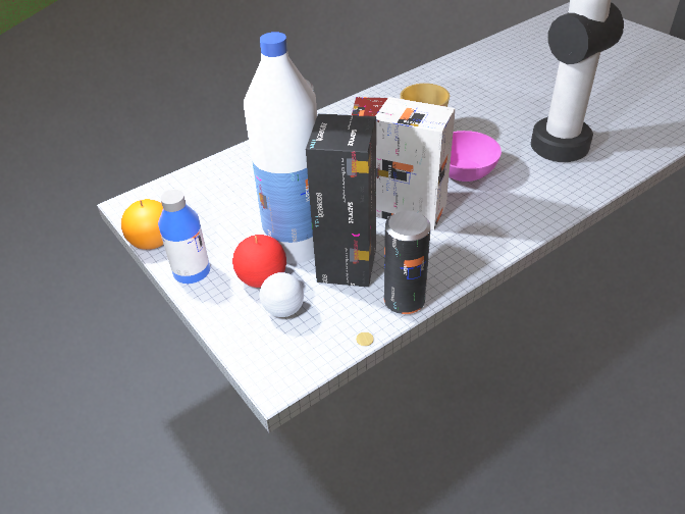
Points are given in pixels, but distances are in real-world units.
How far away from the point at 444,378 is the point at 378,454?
0.245 meters

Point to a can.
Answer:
(406,261)

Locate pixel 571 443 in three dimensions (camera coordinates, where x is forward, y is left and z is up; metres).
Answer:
(1.382, -0.469, -0.382)

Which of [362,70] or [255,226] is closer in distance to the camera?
[255,226]

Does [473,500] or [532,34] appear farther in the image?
[532,34]

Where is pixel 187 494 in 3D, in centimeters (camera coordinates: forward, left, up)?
(131.9, 31.2, -47.6)

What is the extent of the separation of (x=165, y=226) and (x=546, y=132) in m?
0.626

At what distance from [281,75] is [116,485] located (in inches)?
38.22

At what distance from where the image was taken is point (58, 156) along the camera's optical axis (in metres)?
2.222

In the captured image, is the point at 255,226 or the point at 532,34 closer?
the point at 255,226

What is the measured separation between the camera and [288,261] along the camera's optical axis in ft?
3.033

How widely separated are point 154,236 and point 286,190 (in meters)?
0.217

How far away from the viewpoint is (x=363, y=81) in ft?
8.267

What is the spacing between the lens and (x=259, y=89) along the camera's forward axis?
0.765m

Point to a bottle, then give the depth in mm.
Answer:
(182, 239), 850 mm

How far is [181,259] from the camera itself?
87.3 centimetres

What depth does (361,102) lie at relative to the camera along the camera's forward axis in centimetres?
109.6

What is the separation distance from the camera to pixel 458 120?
1.181 m

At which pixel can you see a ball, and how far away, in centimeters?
[281,295], 81.6 centimeters

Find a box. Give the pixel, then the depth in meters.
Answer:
[343, 197], 0.790 meters

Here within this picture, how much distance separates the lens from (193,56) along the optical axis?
8.950 feet
